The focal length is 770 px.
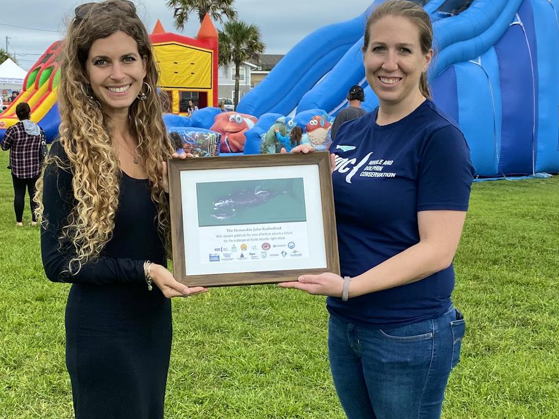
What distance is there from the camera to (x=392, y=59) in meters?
2.28

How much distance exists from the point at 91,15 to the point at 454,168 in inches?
44.8

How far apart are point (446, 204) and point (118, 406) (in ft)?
3.73

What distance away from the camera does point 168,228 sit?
238 cm

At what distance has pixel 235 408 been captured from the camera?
14.0ft

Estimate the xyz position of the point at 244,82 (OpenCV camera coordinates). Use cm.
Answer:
(-303, -1081, 6831)

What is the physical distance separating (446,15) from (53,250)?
49.1ft

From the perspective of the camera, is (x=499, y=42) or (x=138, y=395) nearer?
(x=138, y=395)

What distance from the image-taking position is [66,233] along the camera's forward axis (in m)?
2.22

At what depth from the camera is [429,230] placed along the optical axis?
2.20m

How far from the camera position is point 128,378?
2281 millimetres

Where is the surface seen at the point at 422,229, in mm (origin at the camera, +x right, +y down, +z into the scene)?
(408, 60, 2213)

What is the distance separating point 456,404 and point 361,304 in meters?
2.30

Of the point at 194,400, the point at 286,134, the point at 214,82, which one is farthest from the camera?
the point at 214,82

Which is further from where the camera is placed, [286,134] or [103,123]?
[286,134]

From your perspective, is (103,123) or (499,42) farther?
(499,42)

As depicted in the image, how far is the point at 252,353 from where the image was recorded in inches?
203

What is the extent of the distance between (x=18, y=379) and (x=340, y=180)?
3.08m

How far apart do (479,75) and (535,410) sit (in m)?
11.5

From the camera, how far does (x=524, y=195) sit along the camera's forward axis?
13714 mm

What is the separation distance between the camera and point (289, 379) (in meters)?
4.73

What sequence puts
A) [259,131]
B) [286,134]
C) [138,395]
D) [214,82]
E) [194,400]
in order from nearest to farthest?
1. [138,395]
2. [194,400]
3. [286,134]
4. [259,131]
5. [214,82]

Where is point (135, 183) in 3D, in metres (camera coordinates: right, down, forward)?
(-0.43, -0.07, 2.32)
